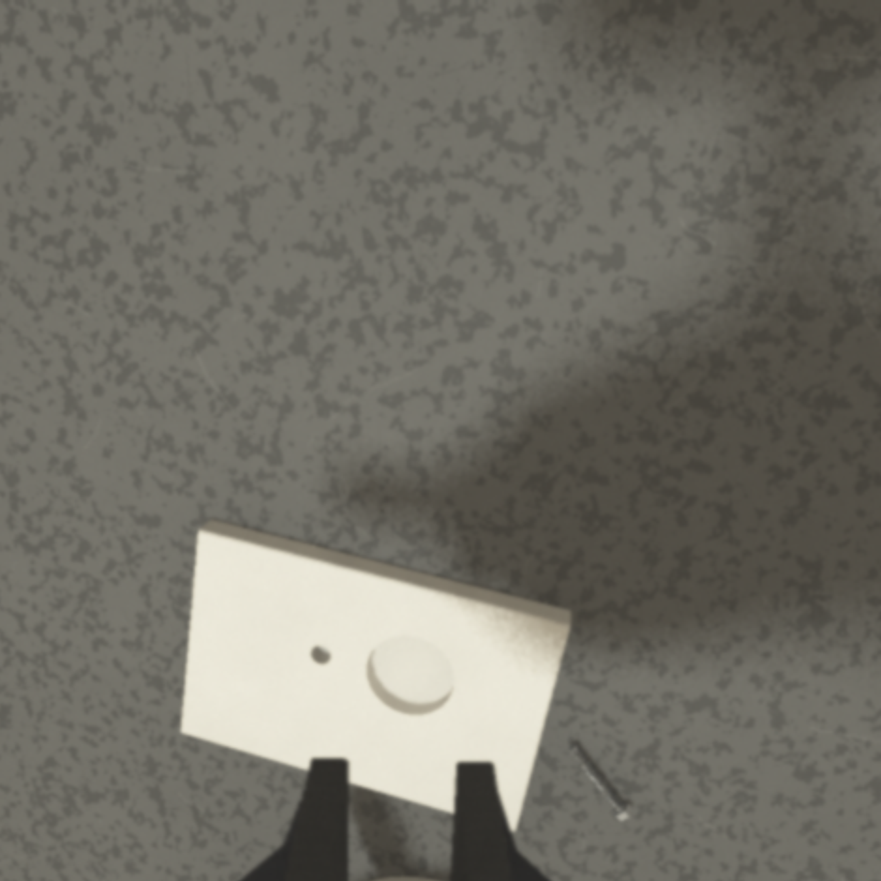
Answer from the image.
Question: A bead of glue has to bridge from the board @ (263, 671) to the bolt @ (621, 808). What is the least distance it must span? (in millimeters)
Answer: 9 mm

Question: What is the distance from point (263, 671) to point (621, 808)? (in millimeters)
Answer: 108 mm

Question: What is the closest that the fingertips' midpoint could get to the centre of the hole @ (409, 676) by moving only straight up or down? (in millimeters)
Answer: 34 mm

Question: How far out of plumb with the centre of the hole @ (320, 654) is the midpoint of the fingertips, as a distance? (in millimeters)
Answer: 50 mm

